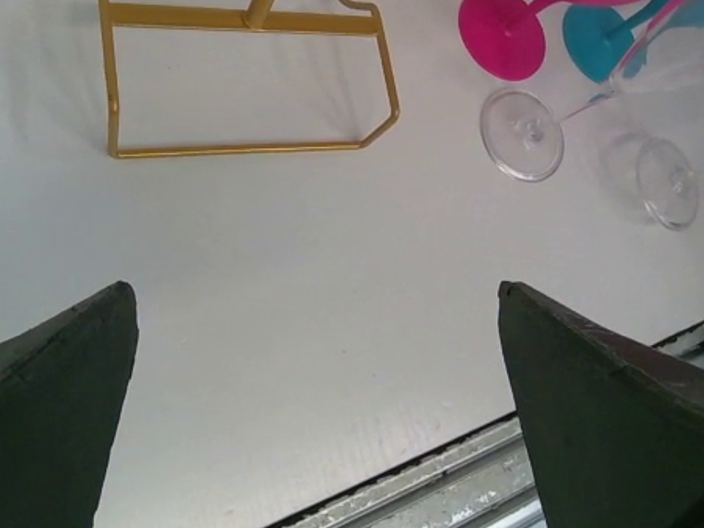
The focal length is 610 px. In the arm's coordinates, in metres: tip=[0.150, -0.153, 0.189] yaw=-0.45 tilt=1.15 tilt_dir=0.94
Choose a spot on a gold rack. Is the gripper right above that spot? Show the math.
Gold rack: pixel (260, 19)
Spot straight below the gripper: (193, 340)
Gap right in the picture ≈ 0.018 m
Gap up in the picture ≈ 0.156 m
Picture right, in the arm's axes = (cos(yaw), sin(yaw)) = (cos(-0.45), sin(-0.45)) = (0.900, -0.435)
Picture up, in the arm's axes = (-sin(yaw), cos(yaw)) = (0.435, 0.900)
Move = gap right × picture right + gap up × picture up = 0.018 × (0.900, -0.435) + 0.156 × (0.435, 0.900) = (0.084, 0.133) m
New position = tip + move = (0.150, -0.153) + (0.084, 0.133) = (0.234, -0.020) m
Distance to move = √(0.084² + 0.133²) = 0.157 m
Lined up (within 0.02 m)? 0.157 ≥ 0.02, so no
